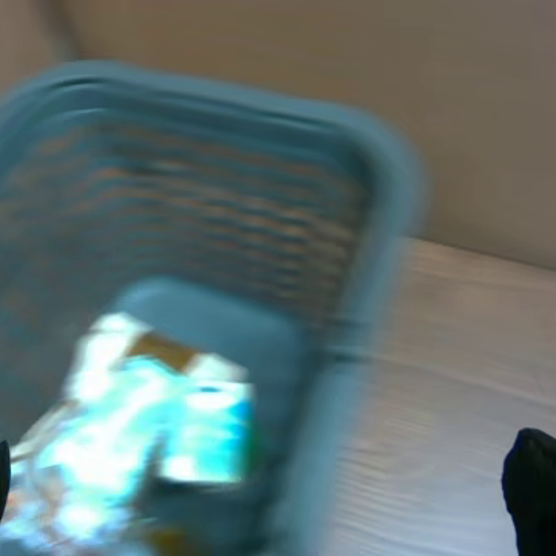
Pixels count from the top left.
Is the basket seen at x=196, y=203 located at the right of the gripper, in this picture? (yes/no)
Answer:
no
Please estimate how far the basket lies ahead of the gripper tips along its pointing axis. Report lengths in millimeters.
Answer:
363 millimetres
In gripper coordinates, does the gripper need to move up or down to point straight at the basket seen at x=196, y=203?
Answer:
down
